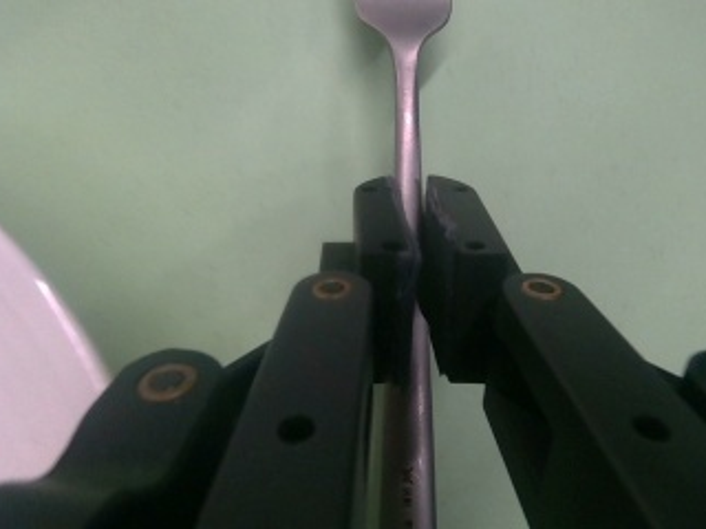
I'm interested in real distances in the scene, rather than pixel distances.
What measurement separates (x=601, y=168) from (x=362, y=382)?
110mm

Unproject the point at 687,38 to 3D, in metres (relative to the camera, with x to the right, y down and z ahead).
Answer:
(0.107, -0.073, 0.147)

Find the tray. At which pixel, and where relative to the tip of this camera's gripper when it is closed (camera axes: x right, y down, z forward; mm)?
(627, 133), offset (71, -34, 30)

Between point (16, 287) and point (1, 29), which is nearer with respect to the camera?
point (16, 287)

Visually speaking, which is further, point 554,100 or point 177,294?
point 554,100

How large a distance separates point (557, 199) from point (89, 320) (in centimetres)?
11.9

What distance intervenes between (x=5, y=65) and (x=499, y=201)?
0.392ft

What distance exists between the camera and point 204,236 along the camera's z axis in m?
0.111

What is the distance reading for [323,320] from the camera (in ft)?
0.235

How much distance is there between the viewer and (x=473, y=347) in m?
0.083

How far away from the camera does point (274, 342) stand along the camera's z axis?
6.8cm

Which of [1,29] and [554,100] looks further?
[554,100]

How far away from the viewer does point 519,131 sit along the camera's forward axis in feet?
0.428

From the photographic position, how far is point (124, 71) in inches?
4.42

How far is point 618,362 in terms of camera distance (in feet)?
0.200

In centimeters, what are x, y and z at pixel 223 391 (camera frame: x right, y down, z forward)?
(-1.7, 1.7, 6.6)

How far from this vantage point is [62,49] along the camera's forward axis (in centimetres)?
11.0

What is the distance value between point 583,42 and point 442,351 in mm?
111

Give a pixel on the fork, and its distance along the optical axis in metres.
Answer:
(409,100), 0.105 metres
